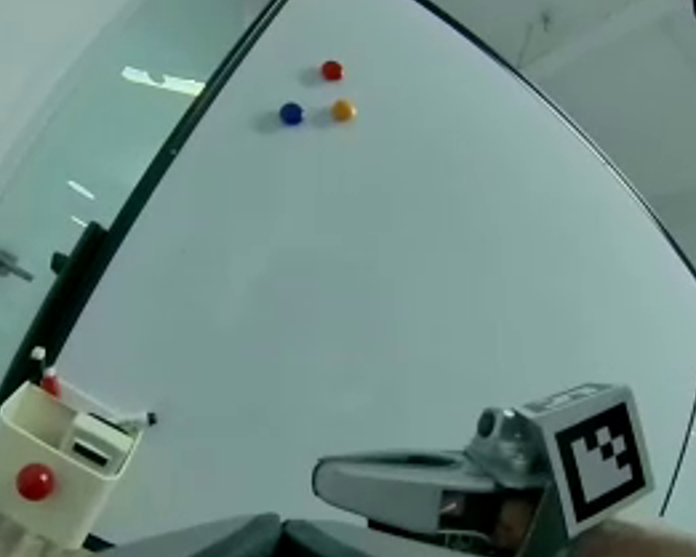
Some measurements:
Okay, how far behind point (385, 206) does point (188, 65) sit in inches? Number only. 35.0
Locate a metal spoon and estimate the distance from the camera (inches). metal spoon not visible
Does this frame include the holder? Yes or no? yes
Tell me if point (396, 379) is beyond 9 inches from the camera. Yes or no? yes
